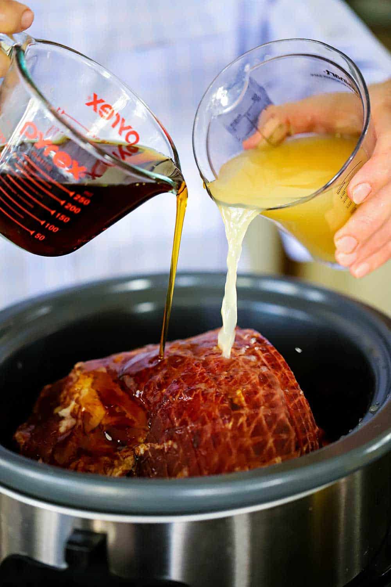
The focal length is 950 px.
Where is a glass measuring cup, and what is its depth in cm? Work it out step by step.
Pixel: (266, 119)
Endpoints: (270, 44), (314, 257)
Apparent size = sqrt((314 - 270)^2 + (257 - 44)^2) = 217 px
Real size ≈ 15.5 cm
Depth = focal length * real size / apparent size = 950 * 15.5 / 217 = 67.9 cm
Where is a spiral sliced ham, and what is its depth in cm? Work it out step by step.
Pixel: (174, 413)
Endpoints: (19, 427), (305, 401)
Apparent size = sqrt((305 - 19)^2 + (427 - 401)^2) = 287 px
Real size ≈ 19.0 cm
Depth = focal length * real size / apparent size = 950 * 19.0 / 287 = 62.9 cm
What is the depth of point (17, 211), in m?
0.583
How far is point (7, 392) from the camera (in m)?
0.687
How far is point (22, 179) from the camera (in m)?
0.572
